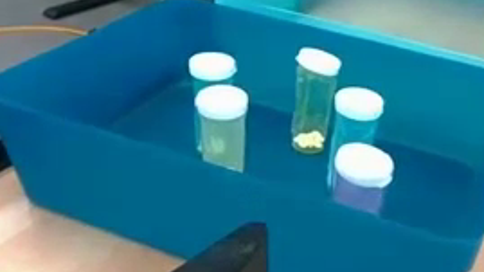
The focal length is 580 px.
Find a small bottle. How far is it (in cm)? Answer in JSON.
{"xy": [317, 65], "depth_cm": 35.8}
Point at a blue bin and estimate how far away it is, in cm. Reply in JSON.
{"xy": [90, 108], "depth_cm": 36.4}
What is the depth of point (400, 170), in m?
0.39
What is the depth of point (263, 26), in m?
0.41
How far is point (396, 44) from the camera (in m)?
0.39
